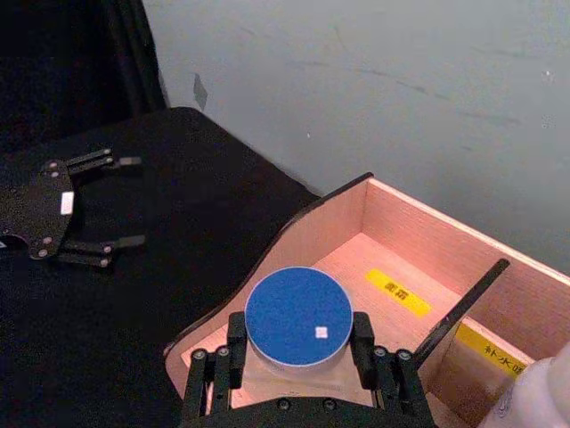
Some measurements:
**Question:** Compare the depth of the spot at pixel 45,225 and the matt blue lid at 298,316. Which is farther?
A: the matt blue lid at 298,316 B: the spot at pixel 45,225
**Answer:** B

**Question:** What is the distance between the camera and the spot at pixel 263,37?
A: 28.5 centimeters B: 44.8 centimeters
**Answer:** B

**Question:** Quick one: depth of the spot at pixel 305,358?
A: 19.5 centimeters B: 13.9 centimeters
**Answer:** B

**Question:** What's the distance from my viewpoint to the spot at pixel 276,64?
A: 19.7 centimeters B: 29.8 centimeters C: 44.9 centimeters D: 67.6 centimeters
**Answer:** C

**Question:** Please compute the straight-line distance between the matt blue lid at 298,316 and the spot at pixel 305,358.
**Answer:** 1.7 centimeters.

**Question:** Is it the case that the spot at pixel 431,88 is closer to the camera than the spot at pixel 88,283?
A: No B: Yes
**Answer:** B

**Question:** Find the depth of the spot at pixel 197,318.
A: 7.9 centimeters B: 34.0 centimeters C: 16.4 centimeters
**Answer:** B

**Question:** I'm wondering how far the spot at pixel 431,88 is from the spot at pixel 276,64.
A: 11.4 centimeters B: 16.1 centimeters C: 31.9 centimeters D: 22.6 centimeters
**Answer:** D

